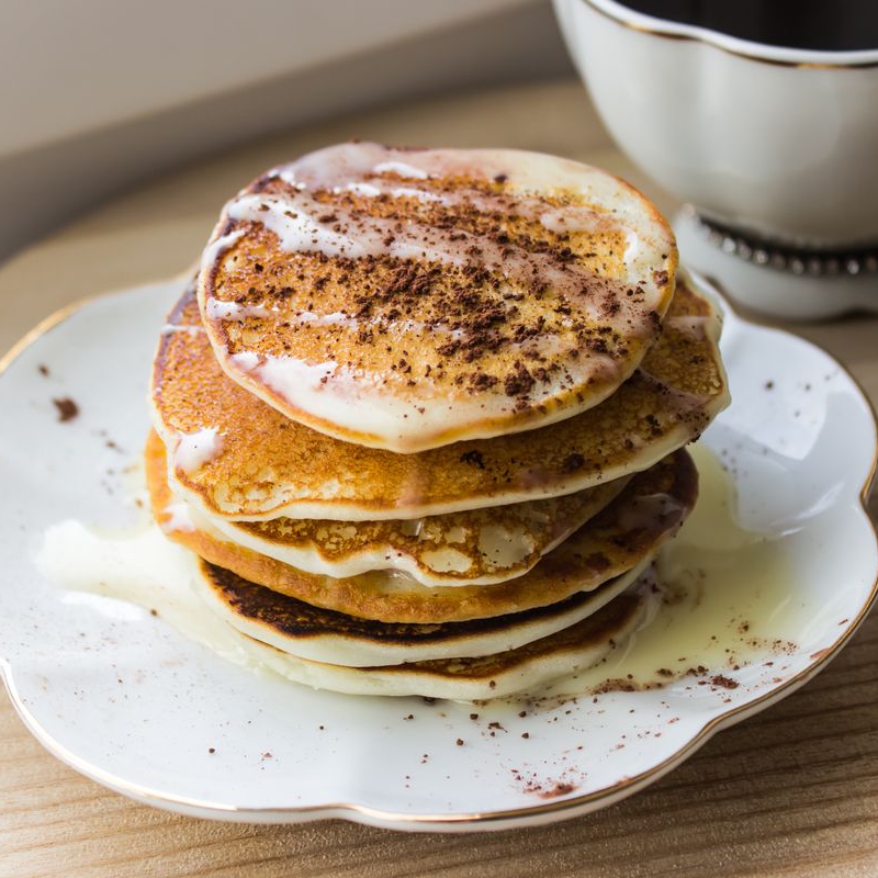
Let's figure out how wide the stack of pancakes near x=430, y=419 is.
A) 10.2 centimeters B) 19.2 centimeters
A)
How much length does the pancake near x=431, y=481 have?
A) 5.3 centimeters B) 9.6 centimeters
B)
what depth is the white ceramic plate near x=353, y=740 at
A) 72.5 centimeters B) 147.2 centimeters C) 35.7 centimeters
C)
